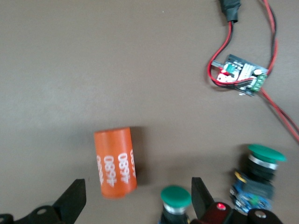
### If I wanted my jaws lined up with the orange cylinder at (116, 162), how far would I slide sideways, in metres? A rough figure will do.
0.03 m left.

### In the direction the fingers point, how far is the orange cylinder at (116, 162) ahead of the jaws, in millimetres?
Around 48 mm.

